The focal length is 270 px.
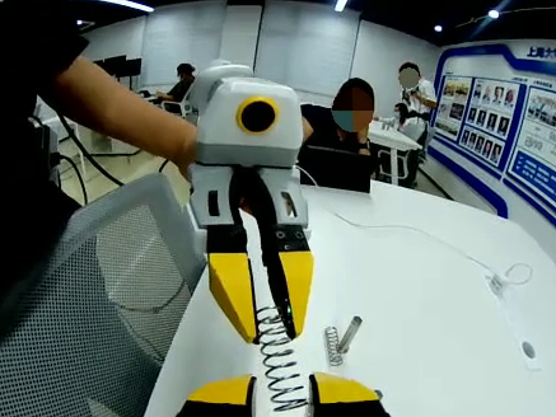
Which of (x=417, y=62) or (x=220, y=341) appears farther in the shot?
(x=417, y=62)

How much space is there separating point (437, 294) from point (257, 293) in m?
0.318

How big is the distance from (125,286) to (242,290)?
220 mm

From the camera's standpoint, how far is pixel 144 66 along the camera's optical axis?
4315 mm

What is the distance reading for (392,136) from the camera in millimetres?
2143

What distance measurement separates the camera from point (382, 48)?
383.4cm

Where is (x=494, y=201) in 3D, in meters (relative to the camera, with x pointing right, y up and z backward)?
(2.376, 0.188, -2.265)

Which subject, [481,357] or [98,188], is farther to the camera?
[98,188]

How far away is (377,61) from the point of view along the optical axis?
3947 millimetres

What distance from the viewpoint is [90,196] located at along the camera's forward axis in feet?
7.178

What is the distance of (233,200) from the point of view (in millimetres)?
195

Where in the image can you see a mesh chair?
(90,304)

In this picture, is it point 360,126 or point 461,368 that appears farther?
point 360,126

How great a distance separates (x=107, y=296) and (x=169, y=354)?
0.100 meters

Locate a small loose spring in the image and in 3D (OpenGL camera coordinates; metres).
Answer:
(331, 345), at (0.066, -0.166, -0.294)

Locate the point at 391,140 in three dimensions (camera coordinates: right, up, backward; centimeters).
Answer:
(93.5, 59.8, -206.7)

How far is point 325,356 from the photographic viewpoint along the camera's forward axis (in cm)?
28.0

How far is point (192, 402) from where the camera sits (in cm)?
7.0

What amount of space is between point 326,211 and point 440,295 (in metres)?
0.321
